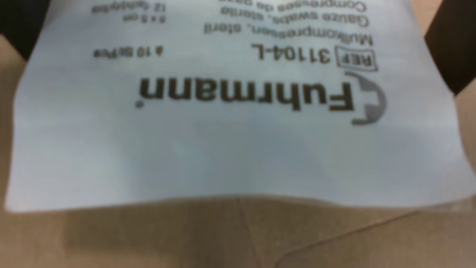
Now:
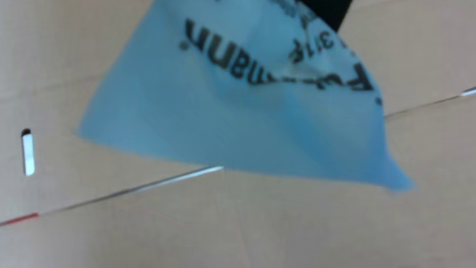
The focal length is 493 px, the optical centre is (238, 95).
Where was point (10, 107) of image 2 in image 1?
out of view
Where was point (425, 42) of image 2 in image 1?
out of view
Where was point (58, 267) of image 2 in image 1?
out of view
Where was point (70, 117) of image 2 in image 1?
out of view
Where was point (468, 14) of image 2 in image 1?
out of view
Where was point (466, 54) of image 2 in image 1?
out of view
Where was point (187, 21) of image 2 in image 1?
moved
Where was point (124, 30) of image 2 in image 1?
out of view
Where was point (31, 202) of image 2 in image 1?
out of view
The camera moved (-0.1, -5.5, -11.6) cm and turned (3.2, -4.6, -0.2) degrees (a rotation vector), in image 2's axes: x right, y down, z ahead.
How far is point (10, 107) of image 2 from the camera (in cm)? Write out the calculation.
Match in image 1: out of view, so can't triangulate
Estimated depth ≈ 26.9 cm
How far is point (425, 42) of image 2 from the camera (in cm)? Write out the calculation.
Match in image 1: out of view, so can't triangulate
Estimated depth ≈ 28.7 cm
